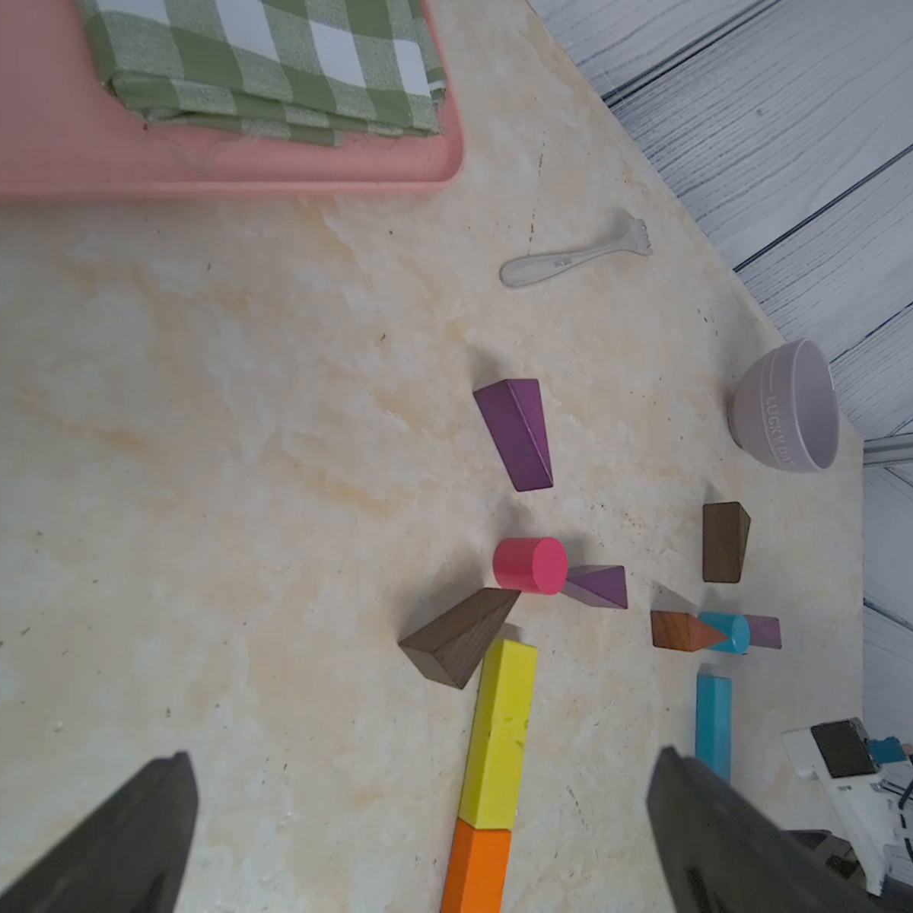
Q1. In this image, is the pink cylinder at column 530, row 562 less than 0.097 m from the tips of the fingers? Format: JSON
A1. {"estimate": false}

